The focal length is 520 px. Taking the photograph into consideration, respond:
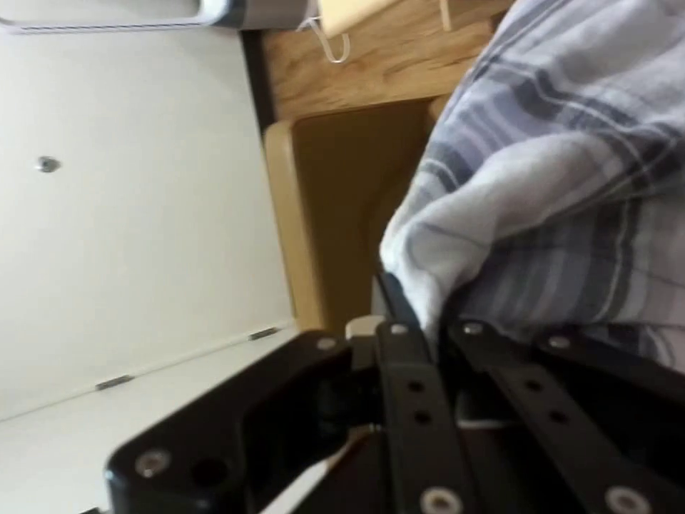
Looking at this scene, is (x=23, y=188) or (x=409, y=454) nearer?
(x=409, y=454)

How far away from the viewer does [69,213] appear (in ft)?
6.308

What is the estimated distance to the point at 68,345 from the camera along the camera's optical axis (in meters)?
1.948

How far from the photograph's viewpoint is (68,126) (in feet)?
6.227

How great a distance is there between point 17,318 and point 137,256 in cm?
47.7

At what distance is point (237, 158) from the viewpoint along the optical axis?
2272 millimetres

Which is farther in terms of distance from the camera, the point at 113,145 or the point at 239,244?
the point at 239,244

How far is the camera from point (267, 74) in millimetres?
2294

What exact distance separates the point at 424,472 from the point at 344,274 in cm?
71.1

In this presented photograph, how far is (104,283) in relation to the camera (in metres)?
2.006

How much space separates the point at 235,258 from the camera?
7.546ft

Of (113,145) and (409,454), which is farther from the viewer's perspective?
(113,145)

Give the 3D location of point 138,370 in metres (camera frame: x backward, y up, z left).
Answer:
(-2.100, -0.466, 0.835)

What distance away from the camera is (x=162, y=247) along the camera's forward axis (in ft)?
6.957

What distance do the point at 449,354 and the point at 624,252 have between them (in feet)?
0.204

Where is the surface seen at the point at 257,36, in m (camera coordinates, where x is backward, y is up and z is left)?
(-2.257, 0.959, 0.372)

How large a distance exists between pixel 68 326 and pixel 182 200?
0.660 m
